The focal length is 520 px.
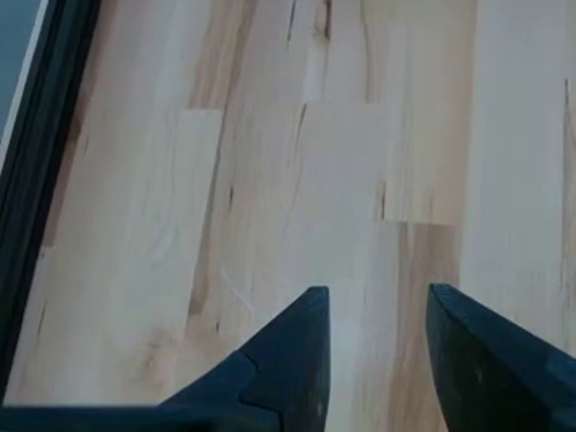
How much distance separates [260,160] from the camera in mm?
279

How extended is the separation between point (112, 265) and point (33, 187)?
0.065 metres

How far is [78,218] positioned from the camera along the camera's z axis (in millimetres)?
300

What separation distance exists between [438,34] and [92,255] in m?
0.219

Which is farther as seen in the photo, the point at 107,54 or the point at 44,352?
the point at 107,54

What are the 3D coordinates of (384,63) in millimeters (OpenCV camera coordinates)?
(52, -81, 273)

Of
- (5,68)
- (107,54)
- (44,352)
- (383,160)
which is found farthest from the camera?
(5,68)

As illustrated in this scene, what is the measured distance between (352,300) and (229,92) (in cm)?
13.4

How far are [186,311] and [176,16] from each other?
175mm

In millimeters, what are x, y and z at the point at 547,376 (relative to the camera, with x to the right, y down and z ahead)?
(34, 21, 65)

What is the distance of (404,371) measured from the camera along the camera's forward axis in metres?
0.232

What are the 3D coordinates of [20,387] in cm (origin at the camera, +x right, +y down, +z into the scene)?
(-13.8, 8.9, 28.3)

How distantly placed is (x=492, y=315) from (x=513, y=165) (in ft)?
0.572

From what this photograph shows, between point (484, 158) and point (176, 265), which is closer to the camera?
point (484, 158)

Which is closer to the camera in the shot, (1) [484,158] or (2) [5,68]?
(1) [484,158]

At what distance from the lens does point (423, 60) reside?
0.268 m

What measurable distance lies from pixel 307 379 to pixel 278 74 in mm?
241

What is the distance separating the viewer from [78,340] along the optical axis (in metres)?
0.281

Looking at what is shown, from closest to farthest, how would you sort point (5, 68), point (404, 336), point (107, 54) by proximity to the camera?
1. point (404, 336)
2. point (107, 54)
3. point (5, 68)

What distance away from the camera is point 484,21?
264mm

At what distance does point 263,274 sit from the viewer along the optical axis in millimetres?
262

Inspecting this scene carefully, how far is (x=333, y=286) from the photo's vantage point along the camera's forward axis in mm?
251

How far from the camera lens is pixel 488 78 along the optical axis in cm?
25.6
